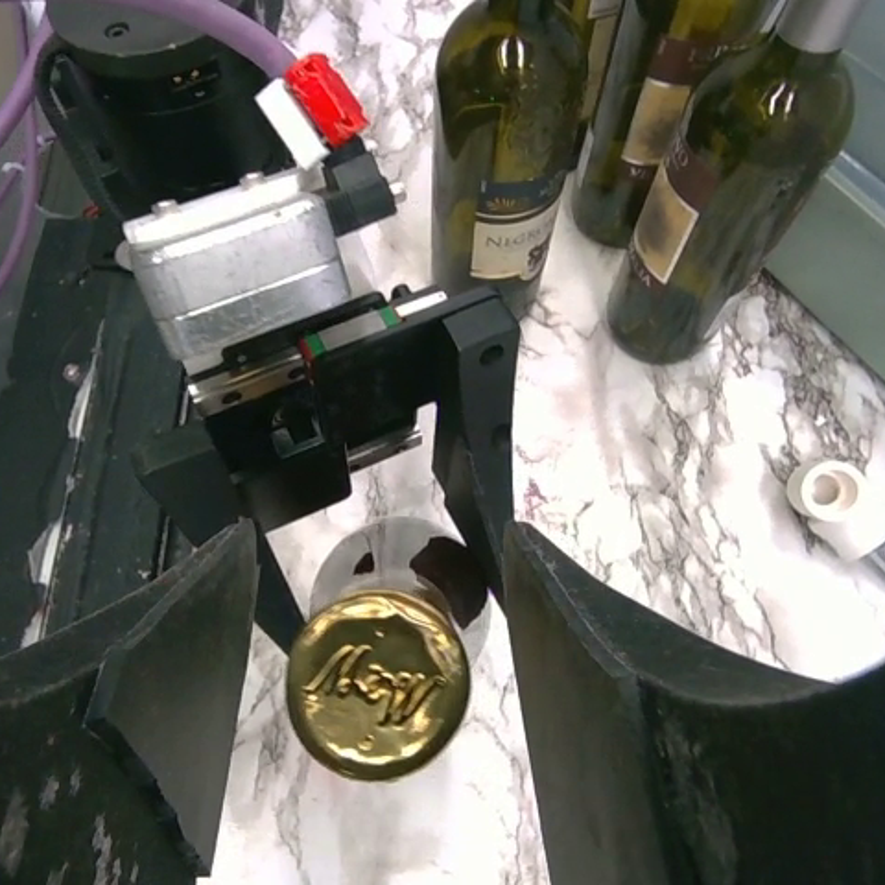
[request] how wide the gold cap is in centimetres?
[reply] about 2.8cm
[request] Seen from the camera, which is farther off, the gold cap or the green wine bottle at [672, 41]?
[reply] the green wine bottle
